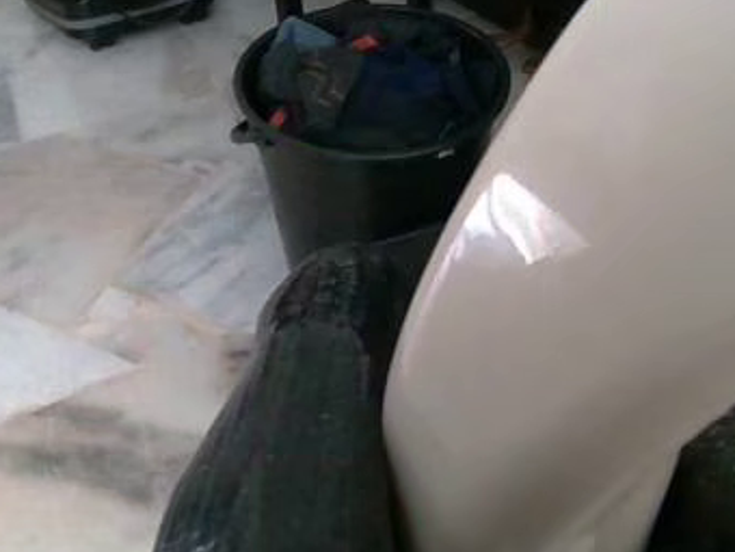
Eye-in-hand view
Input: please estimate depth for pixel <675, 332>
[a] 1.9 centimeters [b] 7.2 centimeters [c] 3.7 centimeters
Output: [b]
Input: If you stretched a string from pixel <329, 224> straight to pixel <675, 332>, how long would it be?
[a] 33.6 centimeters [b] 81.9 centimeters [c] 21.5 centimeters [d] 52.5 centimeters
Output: [b]
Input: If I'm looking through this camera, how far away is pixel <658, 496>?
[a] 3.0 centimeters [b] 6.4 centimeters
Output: [b]
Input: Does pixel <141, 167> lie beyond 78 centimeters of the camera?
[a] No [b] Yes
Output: [b]
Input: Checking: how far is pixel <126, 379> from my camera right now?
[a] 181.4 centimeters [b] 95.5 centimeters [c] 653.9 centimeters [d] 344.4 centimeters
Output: [b]
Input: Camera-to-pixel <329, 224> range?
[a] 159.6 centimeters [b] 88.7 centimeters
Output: [b]
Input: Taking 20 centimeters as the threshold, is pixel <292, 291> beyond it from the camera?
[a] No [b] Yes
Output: [a]
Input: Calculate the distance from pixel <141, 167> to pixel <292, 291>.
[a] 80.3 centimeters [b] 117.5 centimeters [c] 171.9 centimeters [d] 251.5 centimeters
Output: [b]
